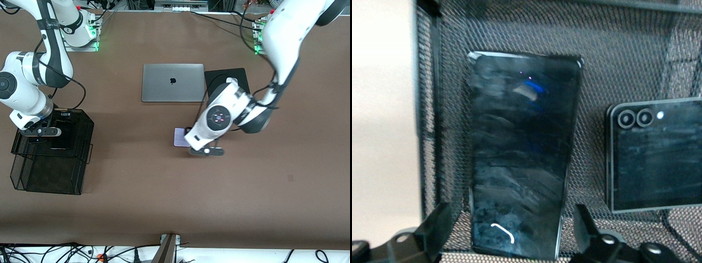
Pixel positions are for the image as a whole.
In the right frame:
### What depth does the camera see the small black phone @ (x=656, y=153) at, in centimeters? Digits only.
15.0

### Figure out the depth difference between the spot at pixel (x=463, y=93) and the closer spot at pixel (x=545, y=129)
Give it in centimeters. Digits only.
4.5

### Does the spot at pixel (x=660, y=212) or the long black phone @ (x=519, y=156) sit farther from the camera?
spot at pixel (x=660, y=212)

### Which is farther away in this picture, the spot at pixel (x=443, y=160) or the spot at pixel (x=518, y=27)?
spot at pixel (x=518, y=27)

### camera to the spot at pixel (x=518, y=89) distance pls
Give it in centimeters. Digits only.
15.0

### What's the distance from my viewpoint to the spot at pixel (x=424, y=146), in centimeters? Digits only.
15.0

